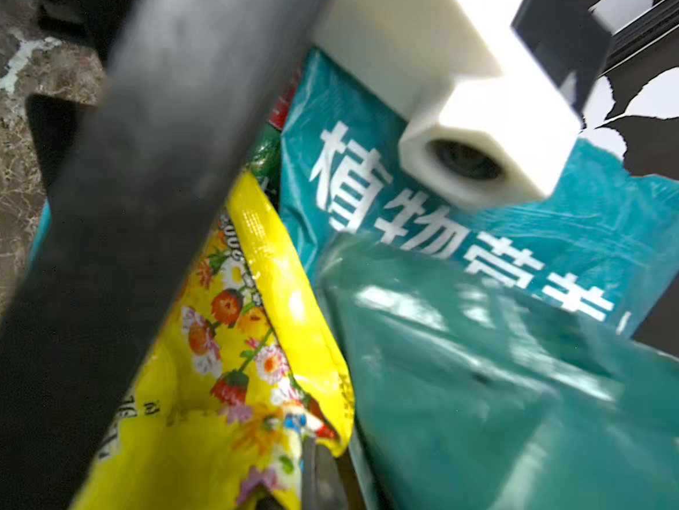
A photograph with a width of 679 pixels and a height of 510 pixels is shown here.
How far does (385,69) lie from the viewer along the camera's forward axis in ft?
0.30

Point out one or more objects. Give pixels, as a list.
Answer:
- fertilizer bag [220, 410]

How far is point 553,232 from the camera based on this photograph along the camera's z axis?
14.1 centimetres

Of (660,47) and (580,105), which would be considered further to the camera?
(660,47)

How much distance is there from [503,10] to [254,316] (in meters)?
0.08

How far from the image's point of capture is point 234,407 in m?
0.09

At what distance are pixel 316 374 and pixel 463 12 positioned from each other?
0.08 meters

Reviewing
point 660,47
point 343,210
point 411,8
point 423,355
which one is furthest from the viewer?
point 660,47

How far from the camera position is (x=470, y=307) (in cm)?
11.0

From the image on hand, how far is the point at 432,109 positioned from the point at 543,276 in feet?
0.28

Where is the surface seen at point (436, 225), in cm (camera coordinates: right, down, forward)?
(2.9, -0.9, 12.4)

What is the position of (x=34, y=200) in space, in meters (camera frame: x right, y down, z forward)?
(-0.205, -0.034, 0.237)

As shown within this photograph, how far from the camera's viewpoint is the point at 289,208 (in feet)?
0.39

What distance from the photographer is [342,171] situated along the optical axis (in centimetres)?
11.8

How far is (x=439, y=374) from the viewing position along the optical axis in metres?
0.10

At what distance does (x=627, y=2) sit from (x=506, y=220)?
2.311 feet

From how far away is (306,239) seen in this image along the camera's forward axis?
11.9cm

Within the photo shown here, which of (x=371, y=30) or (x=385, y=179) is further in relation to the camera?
(x=385, y=179)
